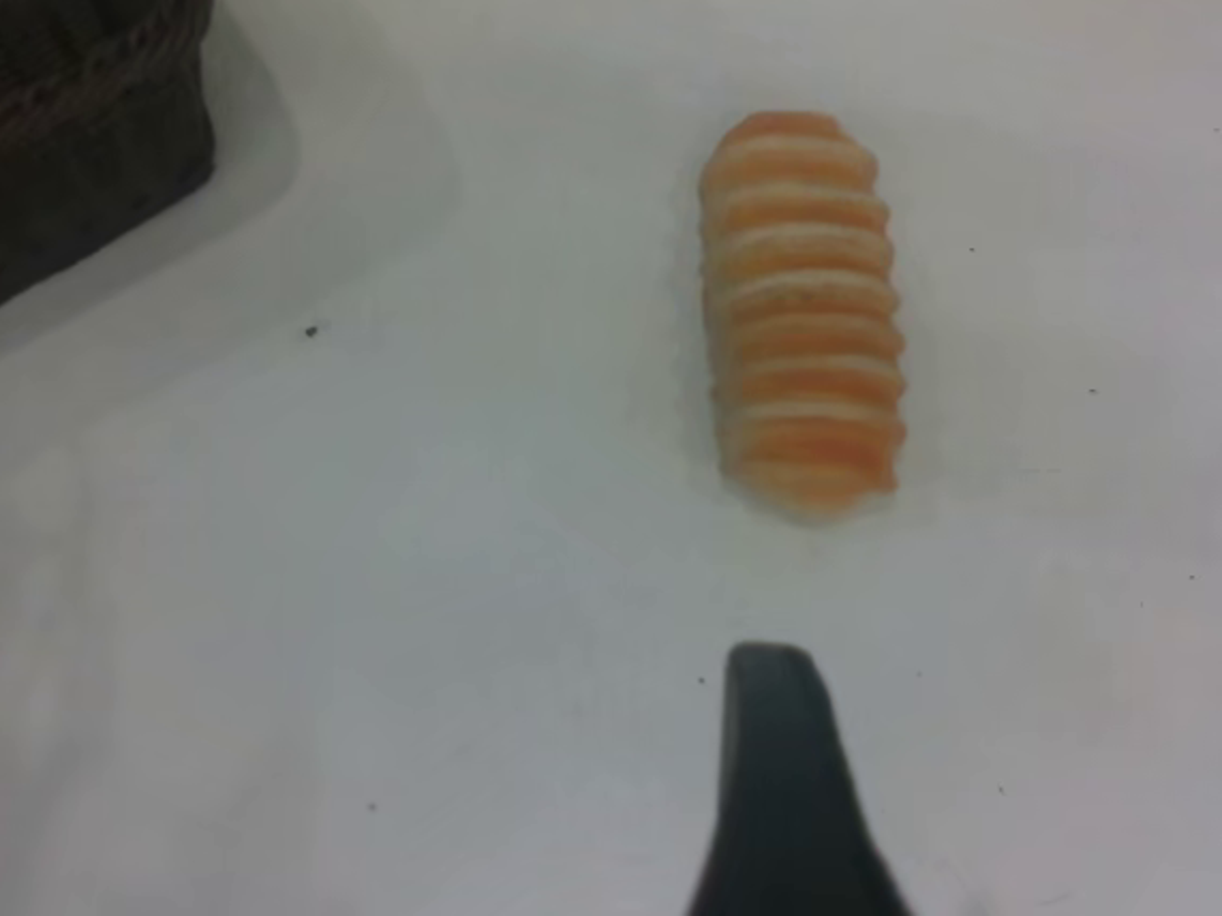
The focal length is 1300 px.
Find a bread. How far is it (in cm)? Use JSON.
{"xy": [799, 307], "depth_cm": 42.6}
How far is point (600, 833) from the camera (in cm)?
40.6
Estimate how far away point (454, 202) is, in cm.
50.6
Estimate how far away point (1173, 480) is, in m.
0.433
